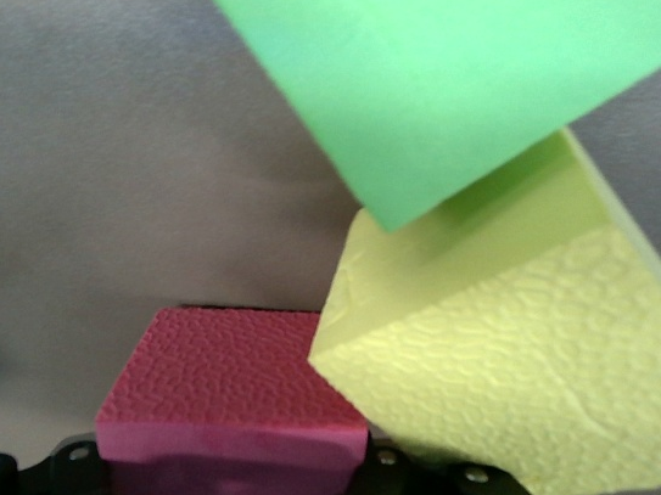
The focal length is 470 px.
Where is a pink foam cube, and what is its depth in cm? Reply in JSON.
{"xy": [227, 439], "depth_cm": 10.2}
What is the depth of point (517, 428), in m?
0.092
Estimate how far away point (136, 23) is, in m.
0.136
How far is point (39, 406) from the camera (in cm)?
18.8
